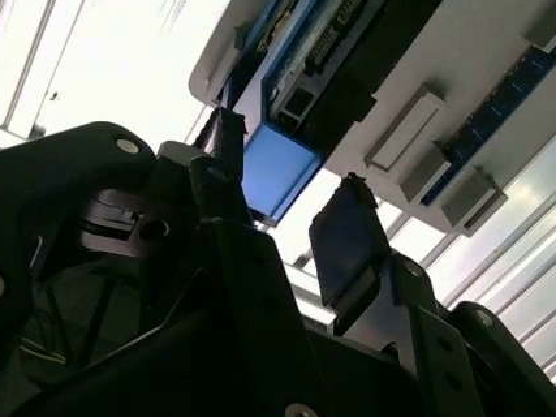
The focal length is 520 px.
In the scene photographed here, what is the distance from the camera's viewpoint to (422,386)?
0.08 metres

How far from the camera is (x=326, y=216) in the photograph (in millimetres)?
156

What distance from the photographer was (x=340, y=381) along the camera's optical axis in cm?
8.3

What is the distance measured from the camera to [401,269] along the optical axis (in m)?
0.12

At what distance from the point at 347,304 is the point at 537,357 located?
0.39 metres

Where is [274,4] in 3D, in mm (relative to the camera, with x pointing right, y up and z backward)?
(-2, 102, -258)

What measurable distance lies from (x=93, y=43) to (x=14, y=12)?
1.78 inches

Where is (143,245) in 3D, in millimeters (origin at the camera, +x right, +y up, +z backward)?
(-27, -8, -105)

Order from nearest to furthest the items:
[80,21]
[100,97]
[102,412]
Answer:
[102,412] < [80,21] < [100,97]

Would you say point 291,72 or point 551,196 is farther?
point 551,196

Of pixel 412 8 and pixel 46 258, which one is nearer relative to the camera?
pixel 46 258

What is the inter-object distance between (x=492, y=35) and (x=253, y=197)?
0.667 ft

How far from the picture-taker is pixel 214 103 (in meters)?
0.30

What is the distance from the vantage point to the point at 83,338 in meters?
1.32

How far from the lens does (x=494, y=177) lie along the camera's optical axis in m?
0.34

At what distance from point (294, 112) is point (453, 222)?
21.4 centimetres

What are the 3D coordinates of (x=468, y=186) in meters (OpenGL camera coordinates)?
(0.121, 0.014, -0.336)

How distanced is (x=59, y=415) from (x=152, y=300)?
0.04 meters

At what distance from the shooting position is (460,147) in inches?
12.25

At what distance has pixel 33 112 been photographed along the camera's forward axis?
0.31m

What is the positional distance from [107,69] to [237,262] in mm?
252

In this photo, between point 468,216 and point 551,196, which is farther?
point 551,196

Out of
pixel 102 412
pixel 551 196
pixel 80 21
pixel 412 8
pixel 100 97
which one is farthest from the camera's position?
pixel 551 196
